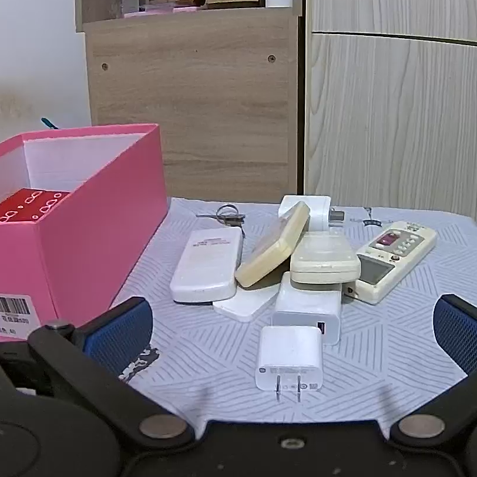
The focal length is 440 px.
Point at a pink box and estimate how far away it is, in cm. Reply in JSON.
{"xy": [22, 241], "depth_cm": 22.7}
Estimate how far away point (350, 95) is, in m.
0.750
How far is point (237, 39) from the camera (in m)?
0.760
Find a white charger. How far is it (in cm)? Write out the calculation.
Position in the image: (289, 356)
Edge pixels: (257, 362), (322, 364)
Apparent size = sqrt((322 - 257)**2 + (364 - 362)**2) = 65 px
Actual size ~ 3.9 cm
Depth = focal length * actual size / apparent size = 440 * 3.9 / 65 = 26.4 cm
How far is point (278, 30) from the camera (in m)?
0.745
